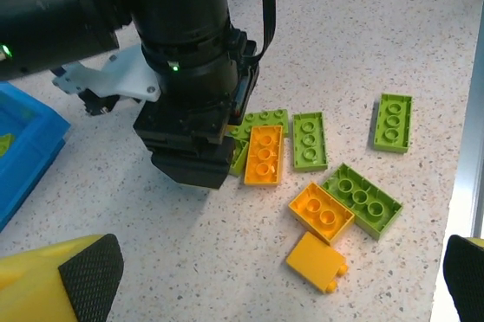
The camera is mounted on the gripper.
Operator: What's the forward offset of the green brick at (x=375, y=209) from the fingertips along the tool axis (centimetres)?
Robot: Approx. 16.2 cm.
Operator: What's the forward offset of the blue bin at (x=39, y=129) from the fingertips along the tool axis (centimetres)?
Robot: Approx. 24.3 cm.
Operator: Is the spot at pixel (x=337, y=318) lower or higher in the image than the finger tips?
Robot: In the image, the spot at pixel (x=337, y=318) appears lower than the finger tips.
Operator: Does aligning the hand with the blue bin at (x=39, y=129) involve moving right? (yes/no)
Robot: no
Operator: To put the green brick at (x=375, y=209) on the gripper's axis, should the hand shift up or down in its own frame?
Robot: Go down.
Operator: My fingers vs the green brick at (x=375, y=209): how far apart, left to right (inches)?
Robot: For the green brick at (x=375, y=209): 3.1 in right.
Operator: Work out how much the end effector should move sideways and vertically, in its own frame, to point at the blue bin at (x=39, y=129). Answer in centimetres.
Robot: You'd move 25.7 cm left and 8.6 cm down.
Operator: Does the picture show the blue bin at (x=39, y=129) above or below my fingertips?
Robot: The blue bin at (x=39, y=129) appears above the fingertips in the picture.
